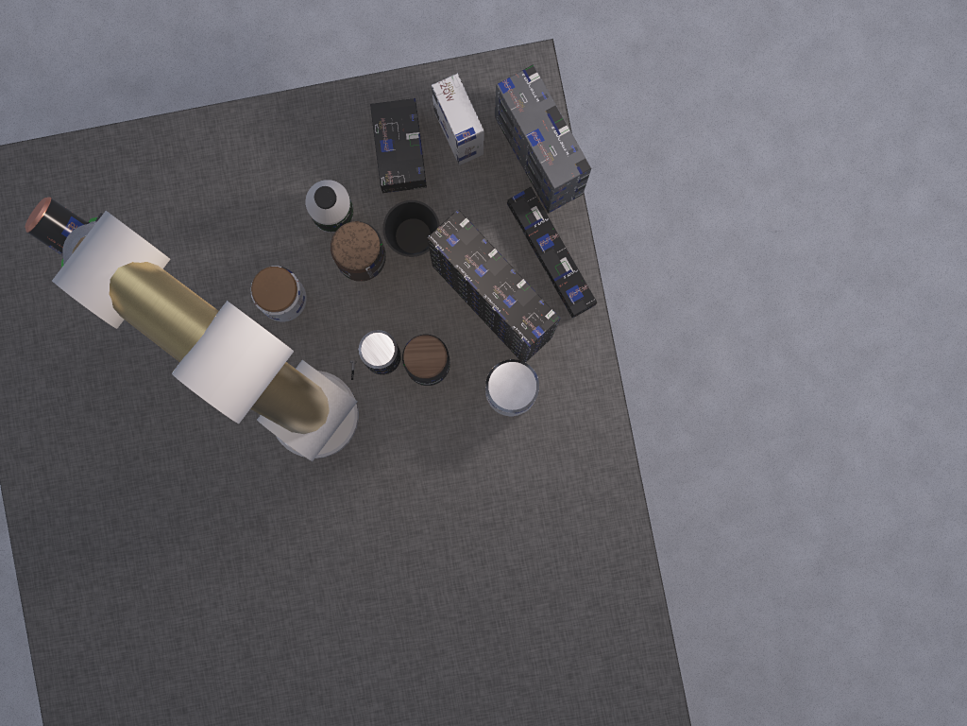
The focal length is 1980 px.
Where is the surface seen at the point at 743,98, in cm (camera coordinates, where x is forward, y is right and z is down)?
(361.8, 47.5, -48.2)

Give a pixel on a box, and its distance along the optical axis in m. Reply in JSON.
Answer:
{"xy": [541, 139], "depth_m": 2.627}

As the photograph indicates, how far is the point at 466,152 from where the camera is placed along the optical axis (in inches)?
109.28

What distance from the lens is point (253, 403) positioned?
2.213 metres

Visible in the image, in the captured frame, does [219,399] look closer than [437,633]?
Yes

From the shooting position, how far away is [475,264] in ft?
8.302

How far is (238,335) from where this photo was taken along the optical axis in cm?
217.4

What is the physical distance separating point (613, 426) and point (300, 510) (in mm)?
460

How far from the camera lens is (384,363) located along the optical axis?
8.846 feet

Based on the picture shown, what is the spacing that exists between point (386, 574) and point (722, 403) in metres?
0.984

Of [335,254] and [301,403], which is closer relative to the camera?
[301,403]

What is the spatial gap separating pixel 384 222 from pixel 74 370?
49.6cm

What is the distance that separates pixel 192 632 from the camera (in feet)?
9.196

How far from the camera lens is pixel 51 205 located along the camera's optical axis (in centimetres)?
247.4

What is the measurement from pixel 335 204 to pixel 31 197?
0.463 meters

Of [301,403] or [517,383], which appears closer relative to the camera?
[301,403]

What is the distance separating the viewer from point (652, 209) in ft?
11.823

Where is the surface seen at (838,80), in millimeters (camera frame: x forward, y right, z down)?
(3621, 648, -515)
